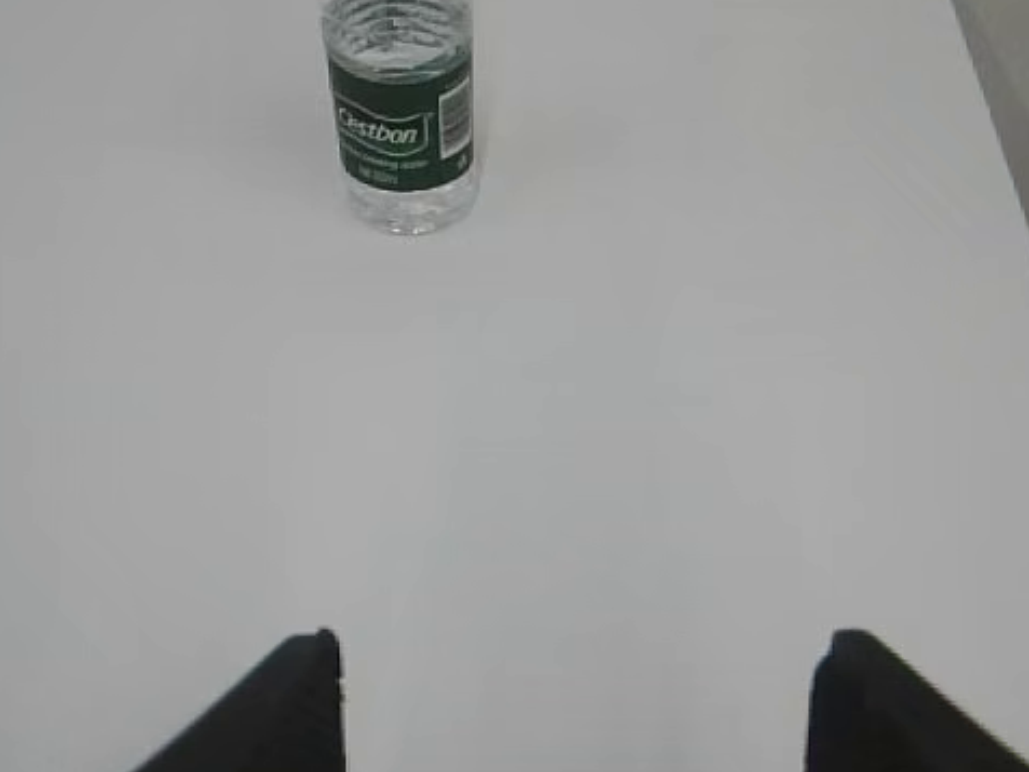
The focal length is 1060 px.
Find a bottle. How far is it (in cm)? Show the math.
Position in the image: (396, 100)
Edges: (333, 103), (472, 97)
Apparent span = √((472 − 333)² + (103 − 97)²) = 139 px
Real span ≈ 5.3 cm
Distance = focal length × real span ÷ apparent span = 1060 × 5.3 ÷ 139 = 40.4 cm
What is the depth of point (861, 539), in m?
0.381
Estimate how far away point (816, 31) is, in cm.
57.3
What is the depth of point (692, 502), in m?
0.386
